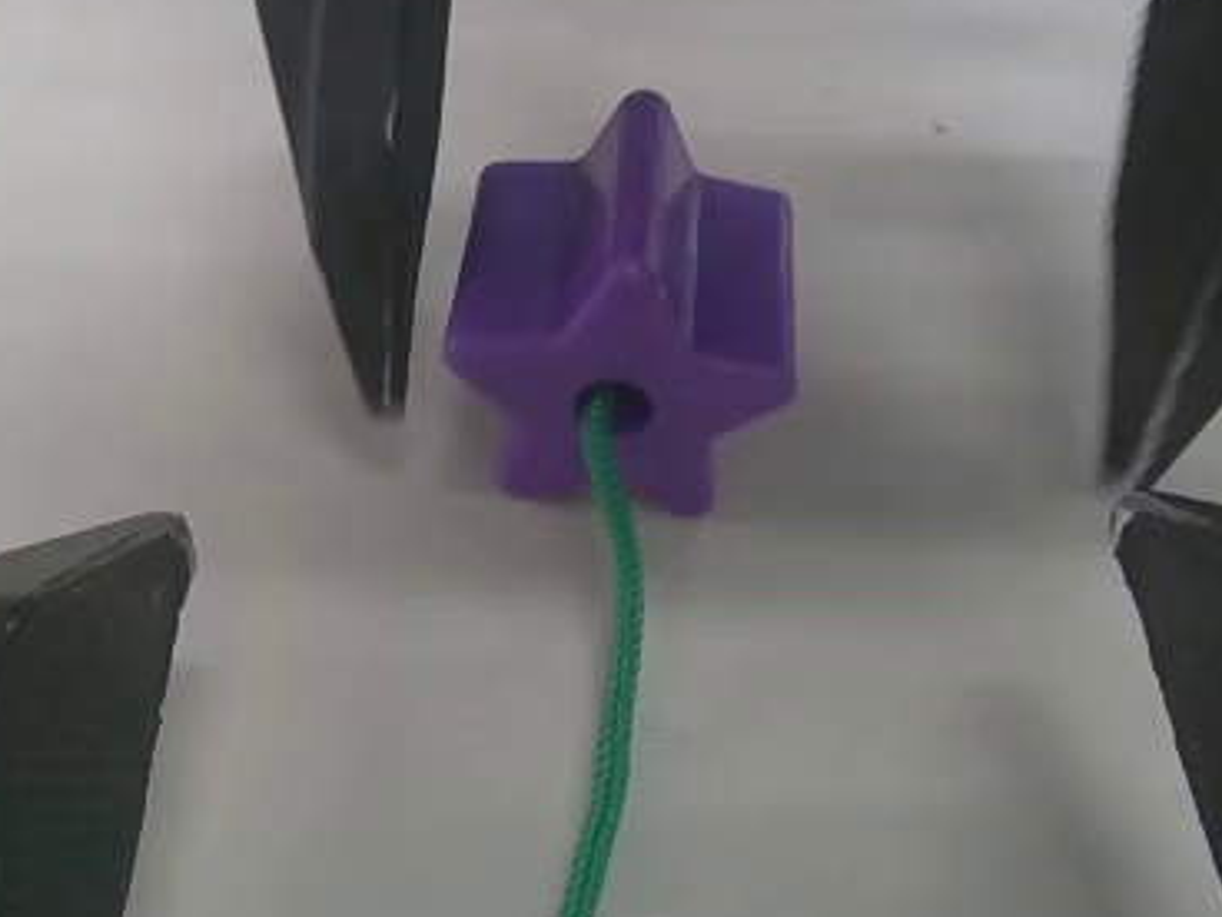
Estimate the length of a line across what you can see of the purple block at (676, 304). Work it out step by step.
Physical span ≈ 3.1 cm
Edge pixels: (460, 280), (793, 318)
Span in the image = √((793 − 460)² + (318 − 280)²) = 335 px
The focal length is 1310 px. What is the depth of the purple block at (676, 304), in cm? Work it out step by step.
Distance = focal length × physical span ÷ span in the image = 1310 × 3.1 ÷ 335 = 12.1 cm
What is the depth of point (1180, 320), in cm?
11.8
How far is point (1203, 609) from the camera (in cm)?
8.8
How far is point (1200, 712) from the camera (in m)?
0.088
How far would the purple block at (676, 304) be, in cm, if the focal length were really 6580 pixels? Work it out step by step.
Distance = focal length × physical span ÷ span in the image = 6580 × 3.1 ÷ 335 = 60.9 cm
